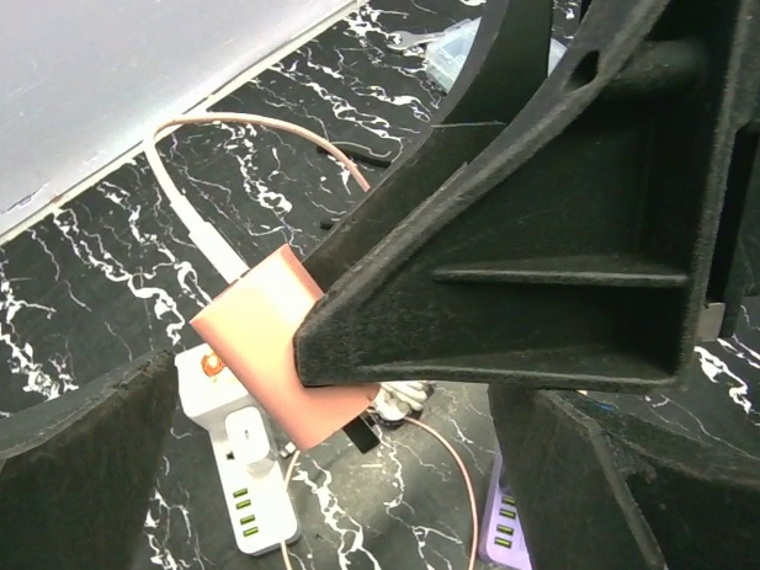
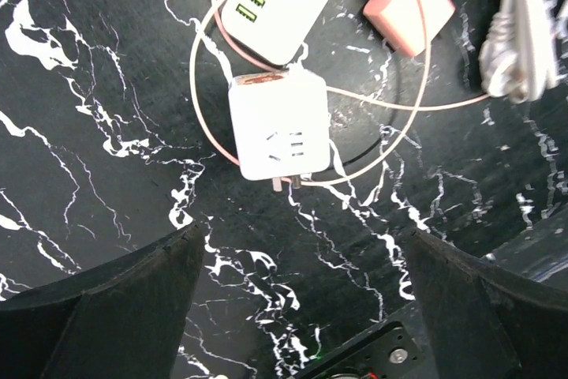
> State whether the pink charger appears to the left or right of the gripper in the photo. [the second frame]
right
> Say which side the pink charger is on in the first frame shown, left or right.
left
